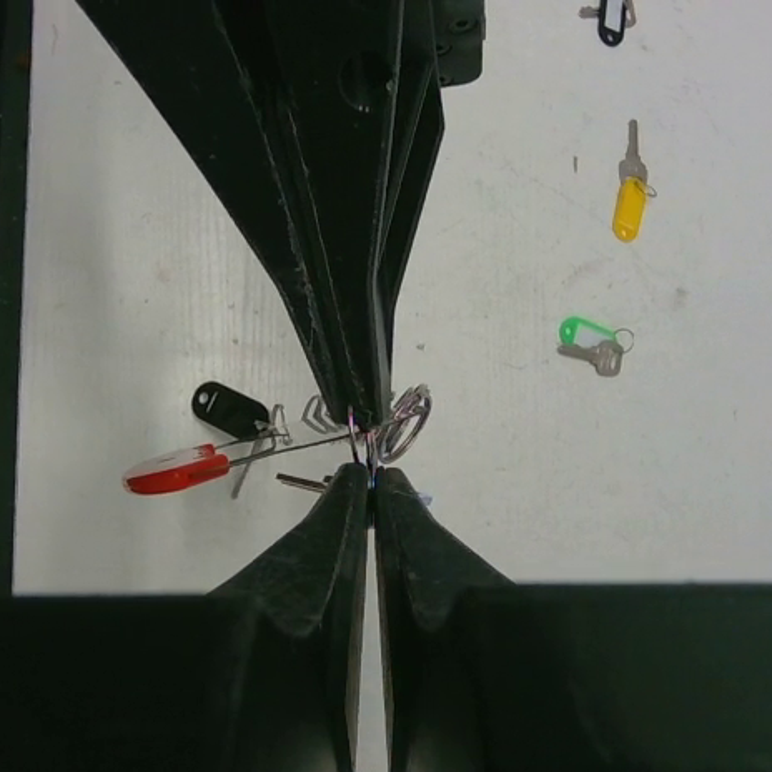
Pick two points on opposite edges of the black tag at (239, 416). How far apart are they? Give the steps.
Physical size ≈ 4.3 cm
Edge pixels: (195, 394), (267, 430)
Apparent size = √((267 − 195)² + (430 − 394)²) = 80 px
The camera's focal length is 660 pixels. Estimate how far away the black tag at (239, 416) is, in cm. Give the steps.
Depth = focal length × physical size / apparent size = 660 × 4.3 / 80 = 35.5 cm
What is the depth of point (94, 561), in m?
0.33
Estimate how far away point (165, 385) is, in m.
0.35
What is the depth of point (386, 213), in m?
0.13
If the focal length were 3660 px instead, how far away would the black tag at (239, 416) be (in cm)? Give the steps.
Depth = focal length × physical size / apparent size = 3660 × 4.3 / 80 = 196.7 cm
